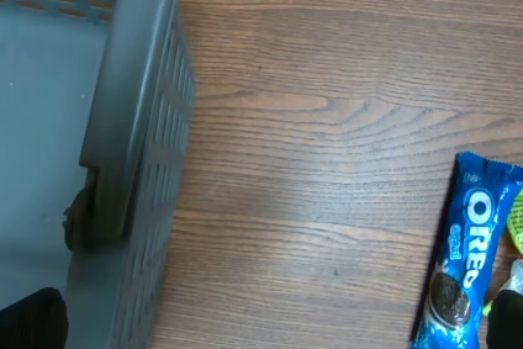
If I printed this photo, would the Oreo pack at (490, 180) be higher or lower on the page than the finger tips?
In the photo, the Oreo pack at (490, 180) appears higher than the finger tips.

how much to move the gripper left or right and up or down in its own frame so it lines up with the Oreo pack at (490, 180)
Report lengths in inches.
It's 7.9 inches right and 3.8 inches down.

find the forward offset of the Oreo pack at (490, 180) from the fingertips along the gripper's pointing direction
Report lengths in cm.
About 25.3 centimetres along the axis.

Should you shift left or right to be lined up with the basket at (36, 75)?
Should be left.

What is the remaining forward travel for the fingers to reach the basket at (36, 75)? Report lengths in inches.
That'd be 12.3 inches.

